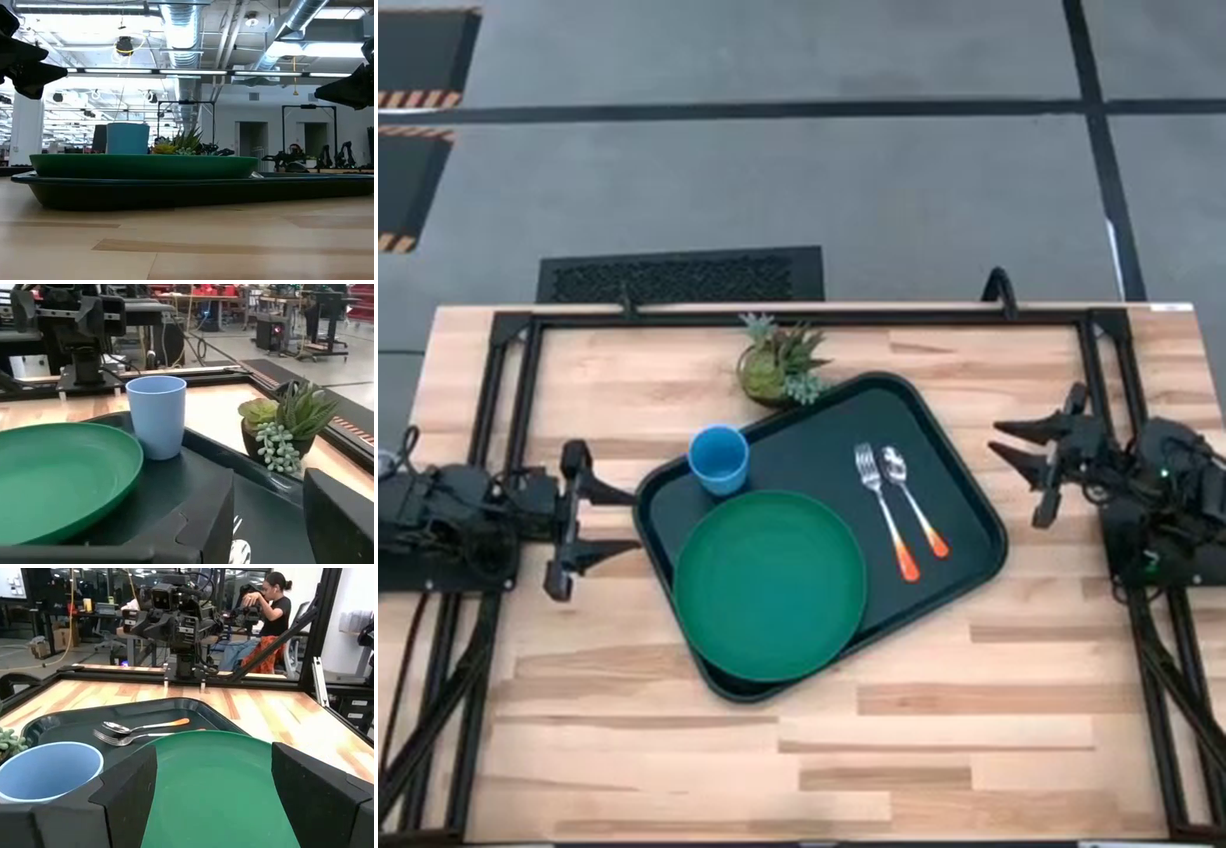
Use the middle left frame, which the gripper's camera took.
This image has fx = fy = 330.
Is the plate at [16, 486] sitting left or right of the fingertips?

Left, no doubt.

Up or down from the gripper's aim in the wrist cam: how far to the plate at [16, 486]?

Moving 14 cm down aligns it.

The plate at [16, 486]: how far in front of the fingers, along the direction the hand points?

23 cm more.

